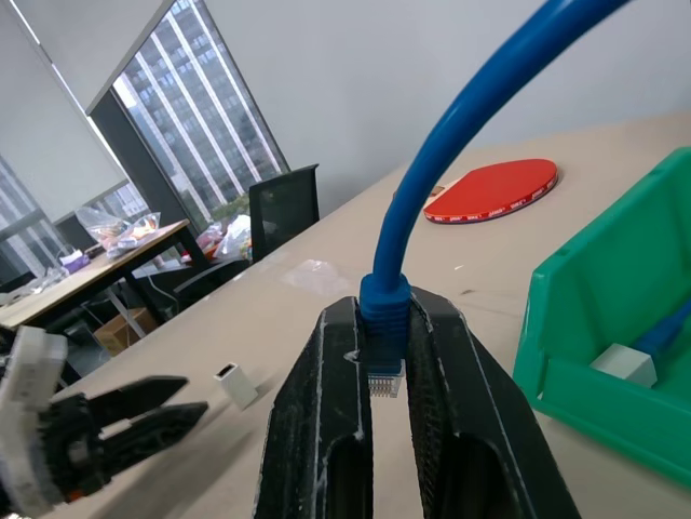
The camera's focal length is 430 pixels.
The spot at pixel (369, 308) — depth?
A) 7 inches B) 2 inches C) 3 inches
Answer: C)
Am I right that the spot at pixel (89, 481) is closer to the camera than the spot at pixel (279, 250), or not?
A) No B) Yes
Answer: B)
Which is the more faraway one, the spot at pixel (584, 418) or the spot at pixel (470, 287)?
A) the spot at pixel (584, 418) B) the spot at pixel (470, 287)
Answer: B)
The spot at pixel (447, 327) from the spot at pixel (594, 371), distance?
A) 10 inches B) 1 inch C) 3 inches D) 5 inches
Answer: D)
